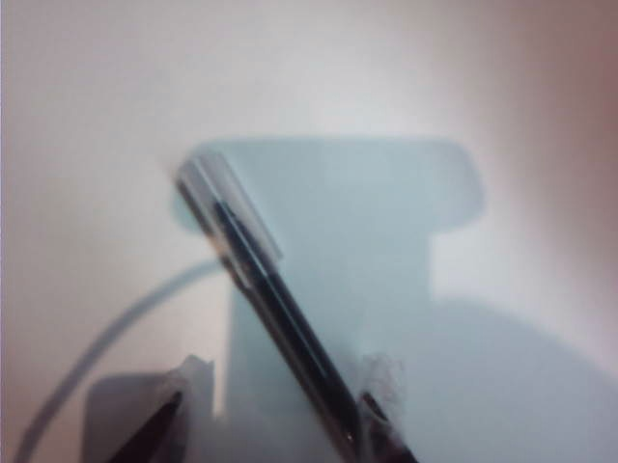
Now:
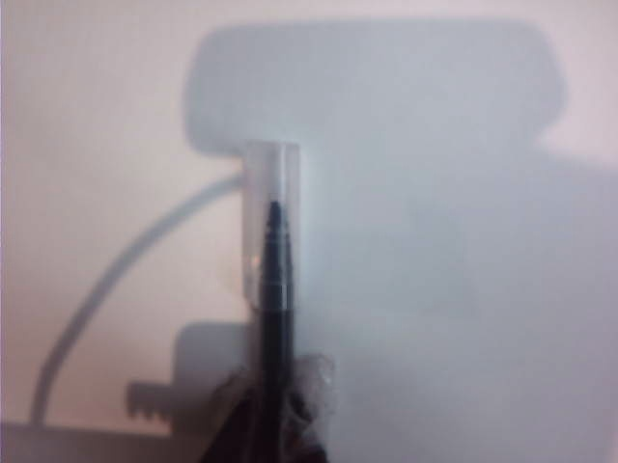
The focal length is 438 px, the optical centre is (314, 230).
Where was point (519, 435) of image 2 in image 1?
out of view
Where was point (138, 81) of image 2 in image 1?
[87, 154]
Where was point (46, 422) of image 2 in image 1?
out of view
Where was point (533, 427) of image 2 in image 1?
out of view
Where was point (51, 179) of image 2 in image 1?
out of view
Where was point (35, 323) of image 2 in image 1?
out of view
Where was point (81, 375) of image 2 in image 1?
out of view
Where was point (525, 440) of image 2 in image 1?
out of view
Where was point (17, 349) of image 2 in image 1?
out of view
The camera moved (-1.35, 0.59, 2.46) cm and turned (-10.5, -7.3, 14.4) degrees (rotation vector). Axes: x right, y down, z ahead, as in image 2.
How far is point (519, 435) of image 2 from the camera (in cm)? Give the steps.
In image 1: out of view, so can't triangulate
Estimated depth ≈ 10.9 cm
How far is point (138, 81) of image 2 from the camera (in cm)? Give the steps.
In image 1: (87, 154)
Lens distortion: small
Corrected for the turn = (87, 154) rotated by (10.5, 7.3, -14.4) degrees = (126, 128)
Parallax in y = 128 − 81 = 47 px
Pixels from centre = 128 − 230 = -102 px
Depth = (focal length × move down − pixels from centre × move ahead) ÷ parallax = (438 × 0.59 − (-102) × 2.46) ÷ 47 = (258.42 − (-250.92)) ÷ 47 = 509.34 ÷ 47 = 10.8 cm
